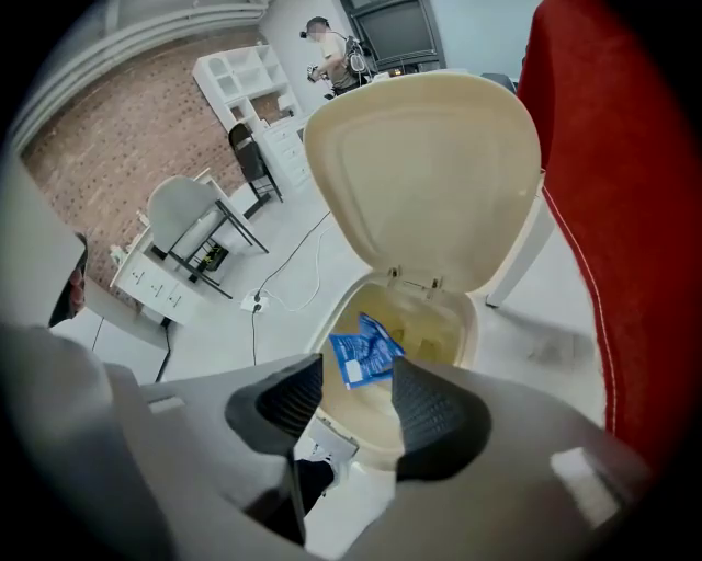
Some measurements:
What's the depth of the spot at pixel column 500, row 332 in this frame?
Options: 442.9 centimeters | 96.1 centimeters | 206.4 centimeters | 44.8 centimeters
44.8 centimeters

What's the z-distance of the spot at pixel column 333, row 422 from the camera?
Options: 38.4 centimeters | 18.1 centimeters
18.1 centimeters

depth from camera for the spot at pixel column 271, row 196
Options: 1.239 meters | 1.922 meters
1.922 meters

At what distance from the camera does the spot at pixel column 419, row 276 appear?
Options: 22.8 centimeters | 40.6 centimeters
22.8 centimeters

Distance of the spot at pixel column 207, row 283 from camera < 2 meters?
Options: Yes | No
Yes

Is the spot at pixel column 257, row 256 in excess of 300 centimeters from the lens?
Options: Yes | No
No

